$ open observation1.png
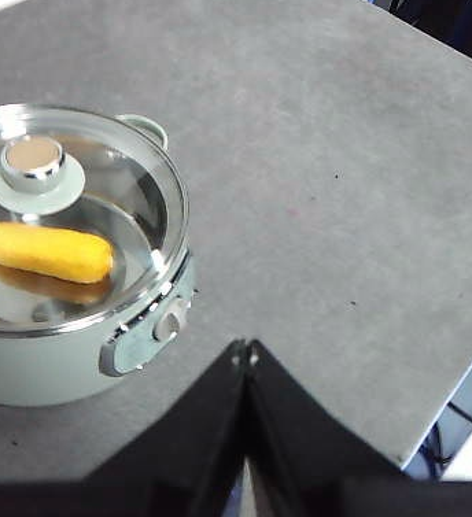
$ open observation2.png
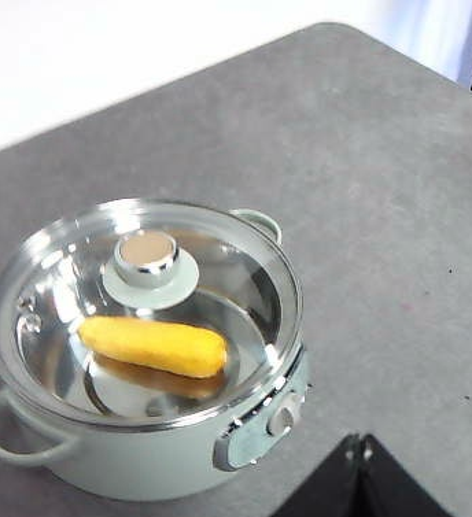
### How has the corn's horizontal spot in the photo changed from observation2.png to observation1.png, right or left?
Left.

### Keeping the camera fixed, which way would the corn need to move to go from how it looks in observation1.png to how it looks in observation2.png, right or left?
Right.

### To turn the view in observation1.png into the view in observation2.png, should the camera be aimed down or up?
Up.

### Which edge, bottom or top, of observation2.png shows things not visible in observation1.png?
Top.

